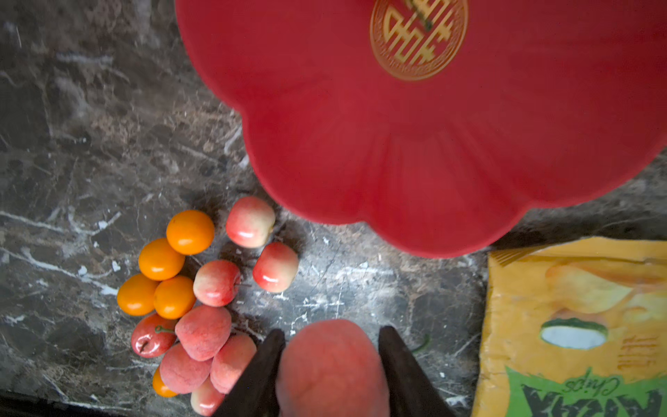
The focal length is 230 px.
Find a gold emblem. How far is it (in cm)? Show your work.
Pixel: (418, 29)
Edge pixels: (370, 40), (462, 40)
Apparent size = 462 - 370 = 92 px
Physical size: about 5.8 cm
Distance = focal length * physical size / apparent size = 230 * 5.8 / 92 = 14.5 cm
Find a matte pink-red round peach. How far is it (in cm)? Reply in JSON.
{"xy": [235, 355], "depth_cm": 19.9}
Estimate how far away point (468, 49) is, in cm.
15.0
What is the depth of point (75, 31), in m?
0.18
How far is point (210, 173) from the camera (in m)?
0.19
